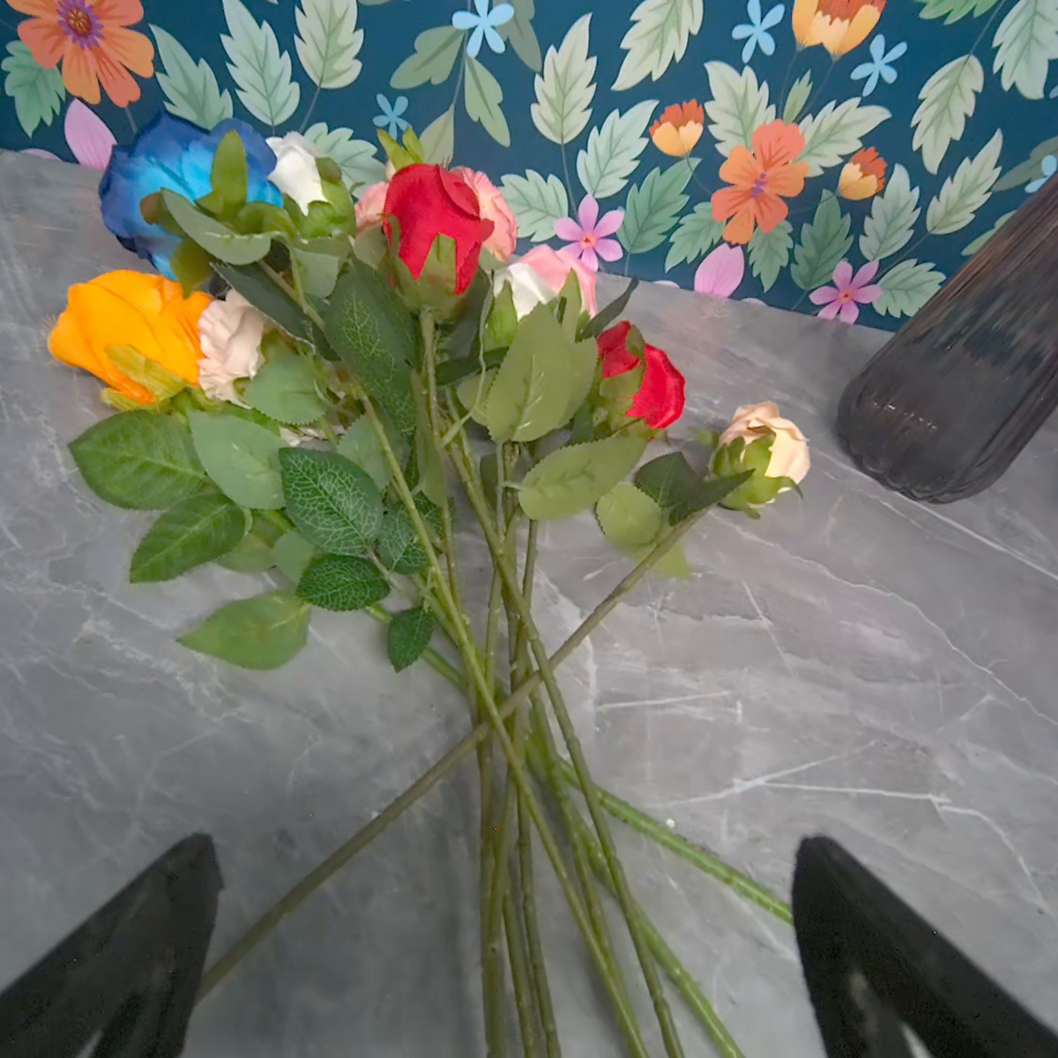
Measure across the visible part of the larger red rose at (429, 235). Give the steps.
True span ≈ 4.8 cm
Edge pixels: (413, 274), (455, 174)
Apparent span = √((455 - 413)² + (274 - 174)²) = 108 px
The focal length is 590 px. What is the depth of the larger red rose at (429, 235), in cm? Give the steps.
Distance from the camera = focal length · true span / apparent span = 590 · 4.8 / 108 = 26.2 cm
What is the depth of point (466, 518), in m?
0.290
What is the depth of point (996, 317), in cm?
31.6
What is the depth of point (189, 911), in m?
0.087
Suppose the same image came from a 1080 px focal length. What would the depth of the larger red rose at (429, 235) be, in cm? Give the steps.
Distance from the camera = focal length · true span / apparent span = 1080 · 4.8 / 108 = 48.0 cm
